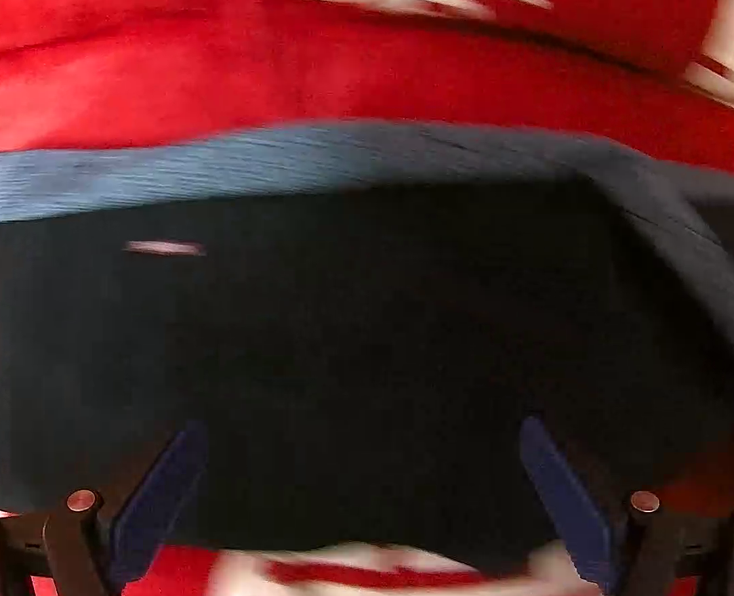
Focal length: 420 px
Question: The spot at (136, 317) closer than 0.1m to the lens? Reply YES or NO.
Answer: NO.

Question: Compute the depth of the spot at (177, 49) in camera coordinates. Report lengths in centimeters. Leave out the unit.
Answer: 23.8

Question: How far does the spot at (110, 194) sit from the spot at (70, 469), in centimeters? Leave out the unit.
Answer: 13.6

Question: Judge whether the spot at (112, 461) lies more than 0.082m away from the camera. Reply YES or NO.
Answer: YES.

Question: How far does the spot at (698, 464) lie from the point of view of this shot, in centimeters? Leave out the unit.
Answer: 16.9

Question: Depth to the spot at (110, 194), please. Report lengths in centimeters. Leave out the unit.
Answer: 17.8

